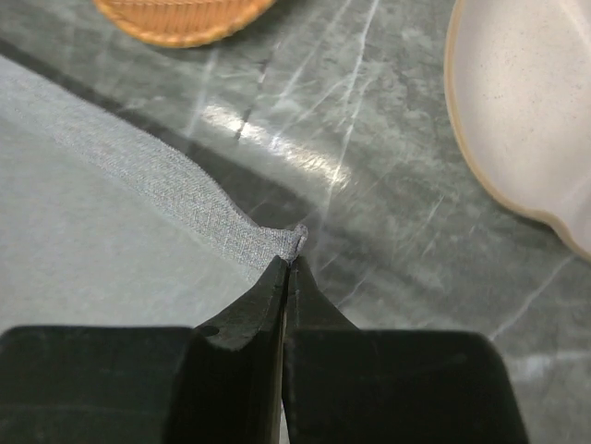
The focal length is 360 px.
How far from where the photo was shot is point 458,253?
21.8 centimetres

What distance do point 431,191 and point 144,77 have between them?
21.7cm

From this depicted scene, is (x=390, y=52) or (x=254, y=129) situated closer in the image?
(x=390, y=52)

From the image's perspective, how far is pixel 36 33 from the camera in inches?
11.24

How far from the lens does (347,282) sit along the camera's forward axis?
0.770ft

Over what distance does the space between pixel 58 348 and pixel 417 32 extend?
0.793ft

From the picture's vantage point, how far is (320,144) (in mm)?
235

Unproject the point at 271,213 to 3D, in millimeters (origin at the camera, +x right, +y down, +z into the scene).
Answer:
(-21, -5, 245)

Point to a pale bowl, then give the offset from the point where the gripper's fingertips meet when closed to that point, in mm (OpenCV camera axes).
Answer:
(526,120), offset (121, -70, 36)

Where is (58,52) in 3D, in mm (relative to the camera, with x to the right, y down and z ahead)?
(-191, -131, 281)

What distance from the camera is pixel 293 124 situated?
239 mm

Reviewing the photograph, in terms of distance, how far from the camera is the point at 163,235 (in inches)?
10.45

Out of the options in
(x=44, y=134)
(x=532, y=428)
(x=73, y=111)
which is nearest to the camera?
(x=532, y=428)

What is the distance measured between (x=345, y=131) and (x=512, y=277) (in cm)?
13.3

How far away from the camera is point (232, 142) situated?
0.820 feet

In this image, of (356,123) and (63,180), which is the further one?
(63,180)

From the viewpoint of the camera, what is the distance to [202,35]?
0.228 metres

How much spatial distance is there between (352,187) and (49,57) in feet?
0.855
